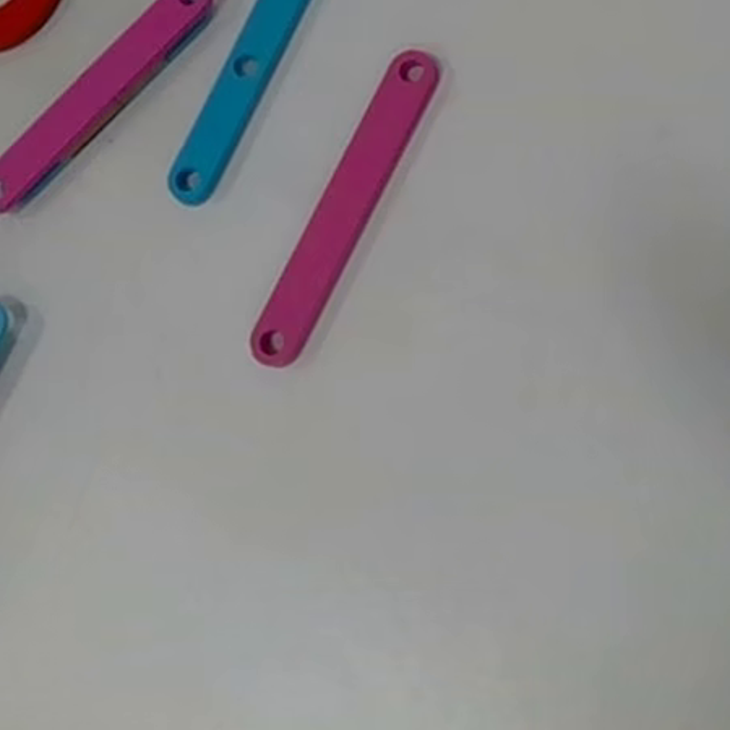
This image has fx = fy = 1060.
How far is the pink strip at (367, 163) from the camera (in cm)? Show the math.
Physical span ≈ 13.0 cm
Endpoints: (266, 363), (424, 52)
Span in the image = √((424 − 266)² + (363 − 52)²) = 349 px
Distance = focal length × physical span / span in the image = 1060 × 13.0 / 349 = 39.5 cm
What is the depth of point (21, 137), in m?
0.451
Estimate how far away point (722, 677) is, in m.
0.318
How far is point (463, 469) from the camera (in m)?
0.358
